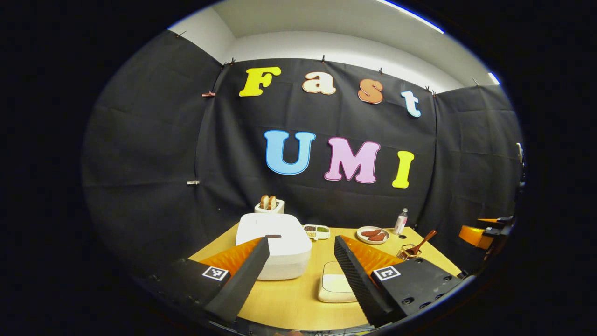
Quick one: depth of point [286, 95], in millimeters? Approximately 914mm.
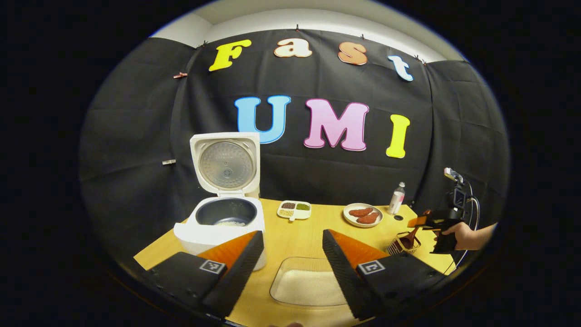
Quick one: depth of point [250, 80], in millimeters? Approximately 697mm.
